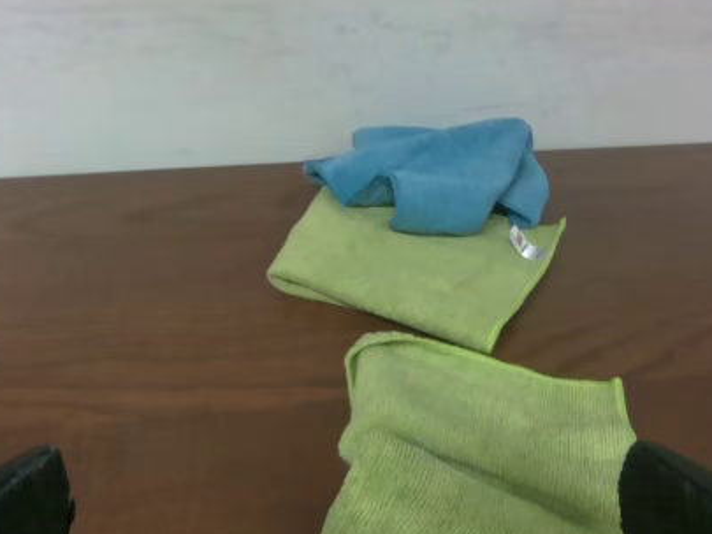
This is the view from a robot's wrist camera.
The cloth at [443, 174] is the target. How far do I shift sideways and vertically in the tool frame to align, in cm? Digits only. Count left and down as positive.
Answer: (-8.4, 4.3)
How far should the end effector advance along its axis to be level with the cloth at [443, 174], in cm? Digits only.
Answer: 38.1
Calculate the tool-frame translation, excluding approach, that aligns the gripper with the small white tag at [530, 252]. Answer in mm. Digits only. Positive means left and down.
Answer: (-148, 93)
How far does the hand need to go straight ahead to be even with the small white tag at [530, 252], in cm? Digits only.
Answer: 33.9
